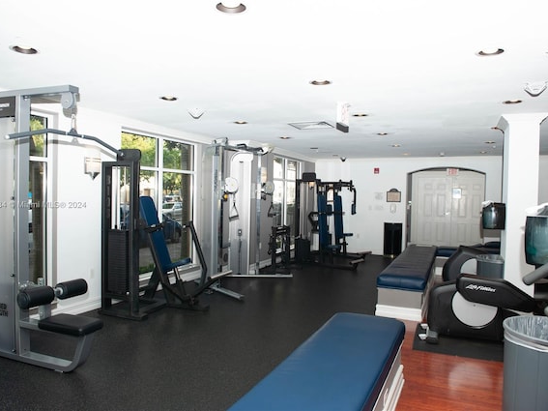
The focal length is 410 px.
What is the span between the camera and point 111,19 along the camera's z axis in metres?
2.16

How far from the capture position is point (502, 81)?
3.19 m

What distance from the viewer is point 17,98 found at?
3.11 metres

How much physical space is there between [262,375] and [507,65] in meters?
2.79

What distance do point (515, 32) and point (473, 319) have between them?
2562mm

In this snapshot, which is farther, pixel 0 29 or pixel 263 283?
pixel 263 283

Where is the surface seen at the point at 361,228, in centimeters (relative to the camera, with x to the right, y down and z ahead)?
(209, 55, 982)

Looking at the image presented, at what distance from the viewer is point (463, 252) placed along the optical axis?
5.21 metres

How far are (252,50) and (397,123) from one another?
2940 millimetres

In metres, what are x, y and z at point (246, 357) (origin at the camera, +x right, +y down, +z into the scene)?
(-0.23, 1.26, 3.42)

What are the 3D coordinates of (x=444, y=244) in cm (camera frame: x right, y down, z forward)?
(377, 86, 917)

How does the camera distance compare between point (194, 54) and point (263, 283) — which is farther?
point (263, 283)

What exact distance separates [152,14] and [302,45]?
0.89m

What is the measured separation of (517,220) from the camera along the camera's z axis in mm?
4395

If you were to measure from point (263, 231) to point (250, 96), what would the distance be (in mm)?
4208

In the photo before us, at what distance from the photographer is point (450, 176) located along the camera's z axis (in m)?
9.10

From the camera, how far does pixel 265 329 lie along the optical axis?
4.13m

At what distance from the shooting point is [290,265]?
7.66 metres

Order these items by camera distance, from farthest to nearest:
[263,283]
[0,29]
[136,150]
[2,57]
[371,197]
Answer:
[371,197]
[263,283]
[136,150]
[2,57]
[0,29]

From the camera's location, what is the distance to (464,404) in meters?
2.72

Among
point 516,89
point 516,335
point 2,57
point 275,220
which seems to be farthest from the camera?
point 275,220

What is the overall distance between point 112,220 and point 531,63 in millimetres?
4426

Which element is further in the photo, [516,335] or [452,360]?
[452,360]
